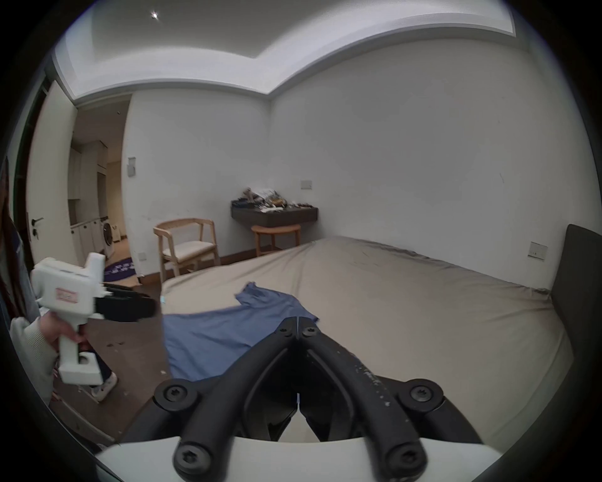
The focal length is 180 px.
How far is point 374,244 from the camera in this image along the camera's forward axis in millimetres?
1363

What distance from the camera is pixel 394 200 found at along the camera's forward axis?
1220 mm

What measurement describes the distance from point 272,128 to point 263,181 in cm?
79.8

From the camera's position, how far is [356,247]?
1.346 m

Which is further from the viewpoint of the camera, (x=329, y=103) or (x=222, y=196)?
(x=222, y=196)

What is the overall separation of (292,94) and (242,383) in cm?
259.6

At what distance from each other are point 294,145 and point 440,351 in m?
2.221

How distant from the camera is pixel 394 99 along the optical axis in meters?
0.979

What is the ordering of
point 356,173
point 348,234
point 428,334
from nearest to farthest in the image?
point 428,334 < point 356,173 < point 348,234

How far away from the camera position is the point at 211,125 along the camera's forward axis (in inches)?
67.47

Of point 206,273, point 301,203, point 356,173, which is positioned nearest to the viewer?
point 206,273

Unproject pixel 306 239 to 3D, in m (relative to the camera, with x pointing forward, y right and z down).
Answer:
(2.072, 0.066, -0.019)

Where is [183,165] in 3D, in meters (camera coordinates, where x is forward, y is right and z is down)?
(1.639, -1.358, -0.871)

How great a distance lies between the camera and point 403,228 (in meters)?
1.213

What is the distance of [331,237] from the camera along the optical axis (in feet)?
5.401

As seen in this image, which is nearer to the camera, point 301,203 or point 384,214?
point 384,214

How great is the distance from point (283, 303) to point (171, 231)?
1.731m

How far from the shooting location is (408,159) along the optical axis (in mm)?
1063

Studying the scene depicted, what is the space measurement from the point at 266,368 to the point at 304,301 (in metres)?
0.657

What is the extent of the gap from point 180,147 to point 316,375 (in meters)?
2.337

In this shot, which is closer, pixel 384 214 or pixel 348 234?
pixel 384 214

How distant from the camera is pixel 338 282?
843mm

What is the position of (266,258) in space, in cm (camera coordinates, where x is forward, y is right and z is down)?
(113.1, -22.5, 11.1)
